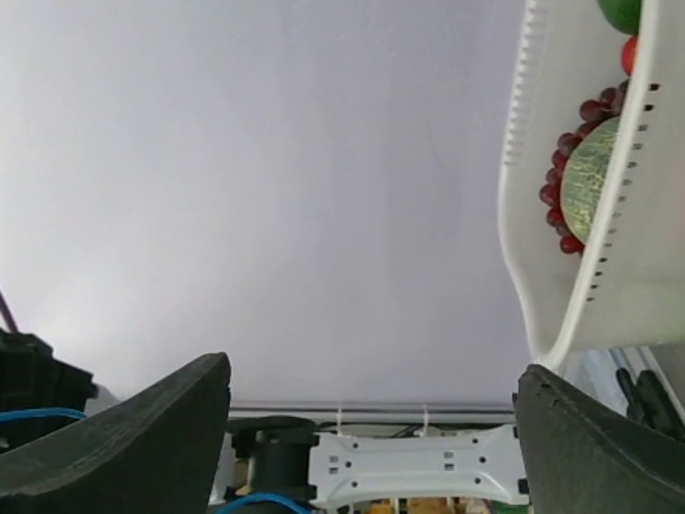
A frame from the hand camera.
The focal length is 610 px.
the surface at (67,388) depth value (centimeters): 41.1
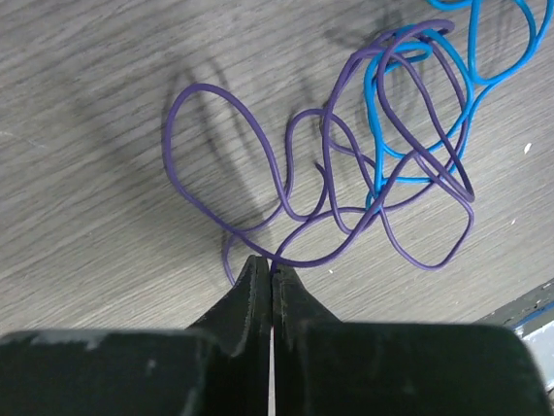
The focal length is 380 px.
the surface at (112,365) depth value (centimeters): 3.2
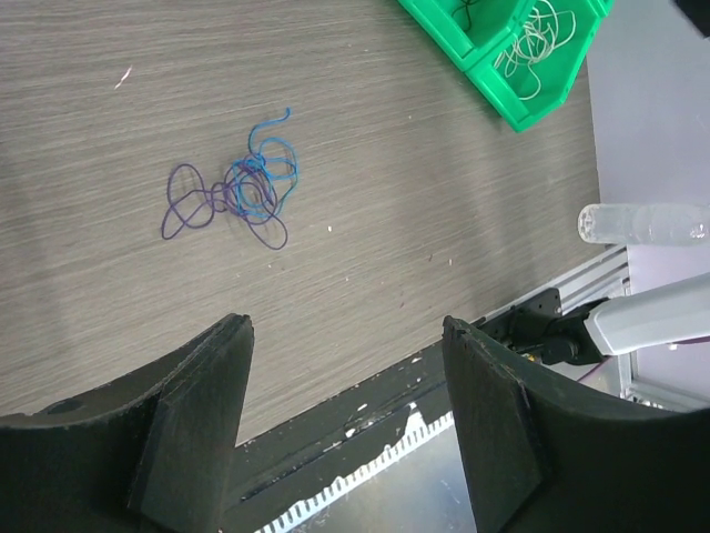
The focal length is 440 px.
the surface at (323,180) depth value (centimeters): 47.9
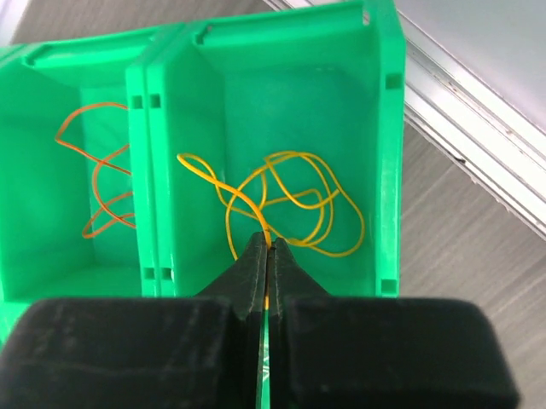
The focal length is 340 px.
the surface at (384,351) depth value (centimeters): 3.1
